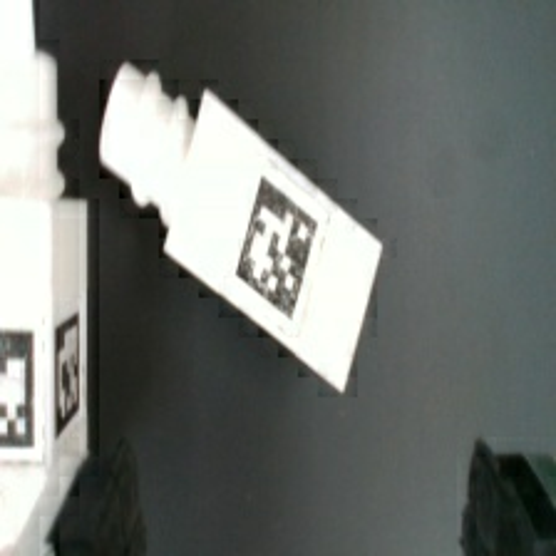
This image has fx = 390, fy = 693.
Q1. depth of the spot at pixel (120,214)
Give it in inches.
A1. 5.8

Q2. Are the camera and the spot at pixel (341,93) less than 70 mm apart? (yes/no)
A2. No

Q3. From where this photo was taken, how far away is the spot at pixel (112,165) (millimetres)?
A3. 126

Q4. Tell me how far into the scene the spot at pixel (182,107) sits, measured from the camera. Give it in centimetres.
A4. 12.6

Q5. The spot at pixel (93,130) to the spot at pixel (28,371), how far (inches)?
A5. 2.1

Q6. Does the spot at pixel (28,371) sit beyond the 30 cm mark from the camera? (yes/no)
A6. No

